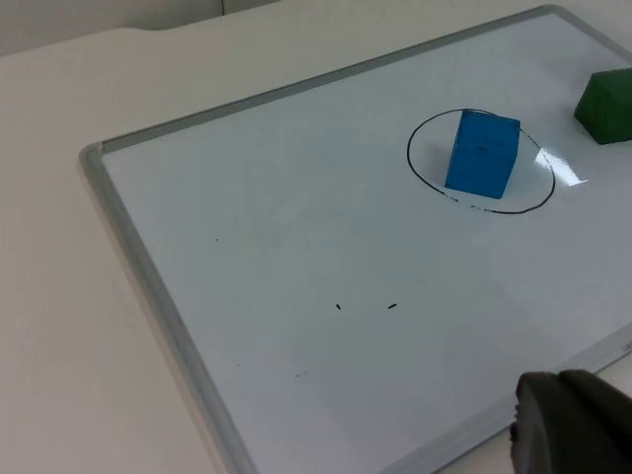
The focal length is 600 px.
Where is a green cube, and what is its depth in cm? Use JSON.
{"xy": [604, 108], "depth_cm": 57.1}
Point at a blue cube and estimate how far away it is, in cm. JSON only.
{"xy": [486, 143], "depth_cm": 49.8}
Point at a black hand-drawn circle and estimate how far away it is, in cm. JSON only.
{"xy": [437, 190], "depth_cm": 53.7}
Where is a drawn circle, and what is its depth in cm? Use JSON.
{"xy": [529, 190], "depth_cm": 54.1}
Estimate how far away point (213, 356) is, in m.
0.422
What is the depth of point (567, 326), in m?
0.449
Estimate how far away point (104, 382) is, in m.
0.408
